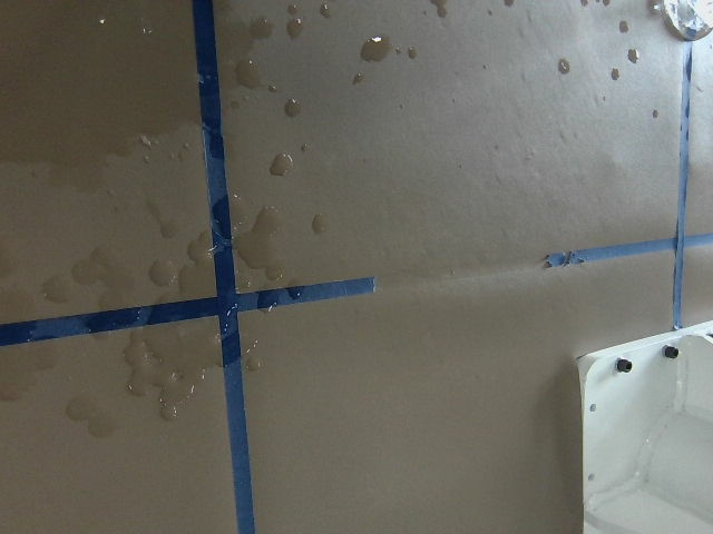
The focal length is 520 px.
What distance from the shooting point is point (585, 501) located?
0.437m

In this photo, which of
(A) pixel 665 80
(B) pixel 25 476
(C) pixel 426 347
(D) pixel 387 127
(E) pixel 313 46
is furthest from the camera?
(A) pixel 665 80

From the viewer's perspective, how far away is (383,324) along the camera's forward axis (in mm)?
335

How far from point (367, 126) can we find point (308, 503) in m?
0.237

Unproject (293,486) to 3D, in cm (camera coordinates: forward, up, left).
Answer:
(32.0, -13.4, 3.9)

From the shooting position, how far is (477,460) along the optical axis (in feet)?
1.254

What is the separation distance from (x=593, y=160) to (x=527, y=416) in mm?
204

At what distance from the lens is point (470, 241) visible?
358 millimetres

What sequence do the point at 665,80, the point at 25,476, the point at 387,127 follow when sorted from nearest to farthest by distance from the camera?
the point at 25,476, the point at 387,127, the point at 665,80

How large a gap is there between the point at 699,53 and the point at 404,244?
32.8cm

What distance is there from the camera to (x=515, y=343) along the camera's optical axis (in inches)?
15.17

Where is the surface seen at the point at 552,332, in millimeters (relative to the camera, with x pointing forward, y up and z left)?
(401, -48, -151)

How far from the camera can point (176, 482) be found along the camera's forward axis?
0.288 metres

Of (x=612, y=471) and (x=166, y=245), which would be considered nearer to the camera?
(x=166, y=245)

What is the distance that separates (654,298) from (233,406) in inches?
14.46

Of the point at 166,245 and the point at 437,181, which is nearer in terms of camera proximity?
the point at 166,245

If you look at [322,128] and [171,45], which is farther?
[322,128]

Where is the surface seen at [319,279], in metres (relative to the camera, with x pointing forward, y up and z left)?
(0.312, -0.006, 0.023)

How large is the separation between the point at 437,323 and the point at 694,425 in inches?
10.81

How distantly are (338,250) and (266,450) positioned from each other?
127mm

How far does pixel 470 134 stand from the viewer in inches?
13.69

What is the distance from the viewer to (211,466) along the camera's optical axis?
0.296 meters

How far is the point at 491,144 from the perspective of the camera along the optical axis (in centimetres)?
35.6
